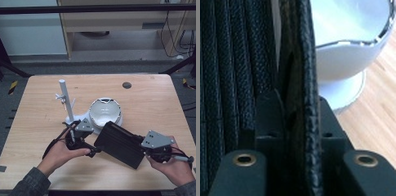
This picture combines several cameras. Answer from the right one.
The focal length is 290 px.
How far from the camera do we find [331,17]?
0.966 feet

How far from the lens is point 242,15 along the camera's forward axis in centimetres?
16.7

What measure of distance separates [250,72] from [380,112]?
0.205m

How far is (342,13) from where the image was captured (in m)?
0.285

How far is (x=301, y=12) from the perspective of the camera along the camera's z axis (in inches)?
3.08

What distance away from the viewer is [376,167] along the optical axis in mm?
73

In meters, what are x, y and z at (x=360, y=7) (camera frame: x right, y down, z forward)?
(0.056, -0.084, 0.268)

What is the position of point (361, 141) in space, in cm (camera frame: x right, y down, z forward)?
(6.1, 4.3, 28.7)

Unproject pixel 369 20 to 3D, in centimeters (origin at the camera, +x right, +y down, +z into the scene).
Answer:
(6.1, -6.8, 25.6)

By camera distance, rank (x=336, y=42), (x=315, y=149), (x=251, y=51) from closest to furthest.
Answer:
(x=315, y=149) < (x=251, y=51) < (x=336, y=42)

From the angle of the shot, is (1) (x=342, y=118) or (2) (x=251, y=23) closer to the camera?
(2) (x=251, y=23)

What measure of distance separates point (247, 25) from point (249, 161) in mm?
111

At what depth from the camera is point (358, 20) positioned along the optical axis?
0.268 metres

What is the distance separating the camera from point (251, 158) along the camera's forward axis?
75 mm

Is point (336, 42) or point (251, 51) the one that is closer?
point (251, 51)

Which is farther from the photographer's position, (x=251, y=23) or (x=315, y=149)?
(x=251, y=23)

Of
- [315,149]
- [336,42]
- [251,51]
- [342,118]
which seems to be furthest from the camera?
[342,118]

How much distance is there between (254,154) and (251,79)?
88 millimetres

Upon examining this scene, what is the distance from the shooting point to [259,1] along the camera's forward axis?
17.0 cm

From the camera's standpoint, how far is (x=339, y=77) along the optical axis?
0.817ft

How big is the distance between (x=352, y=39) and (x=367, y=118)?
0.115 metres

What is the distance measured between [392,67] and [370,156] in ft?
1.093
